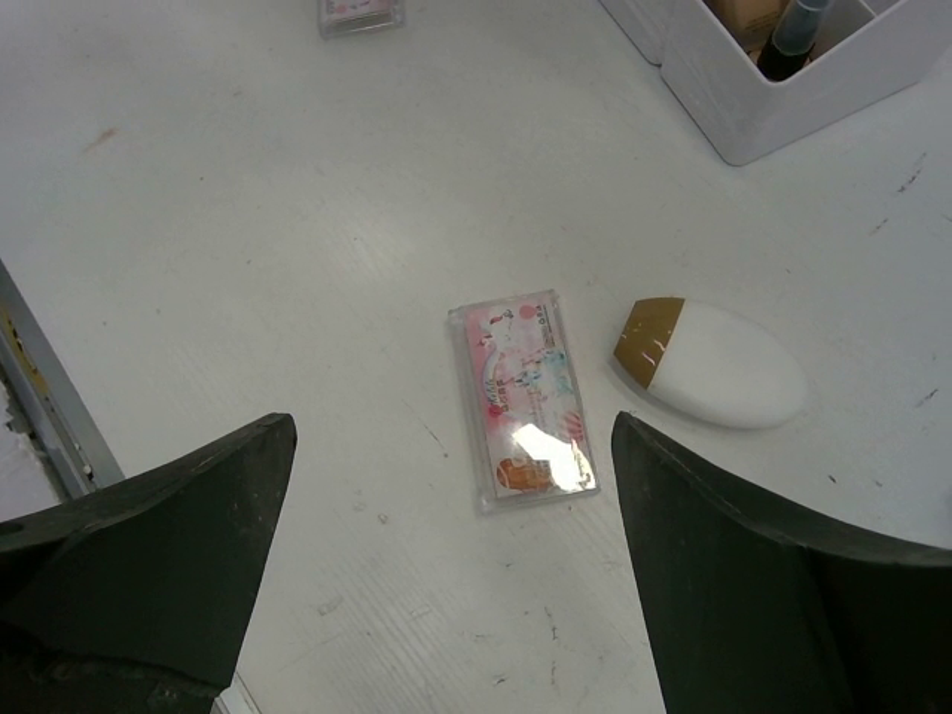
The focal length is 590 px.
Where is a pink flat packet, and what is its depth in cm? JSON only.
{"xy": [521, 402], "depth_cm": 31.4}
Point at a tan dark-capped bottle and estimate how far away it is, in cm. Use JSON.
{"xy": [792, 33], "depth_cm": 28.7}
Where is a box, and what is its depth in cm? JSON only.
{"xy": [774, 119], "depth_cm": 32.0}
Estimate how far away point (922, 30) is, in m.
0.30
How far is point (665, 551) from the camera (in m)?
0.11
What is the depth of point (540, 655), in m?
0.29
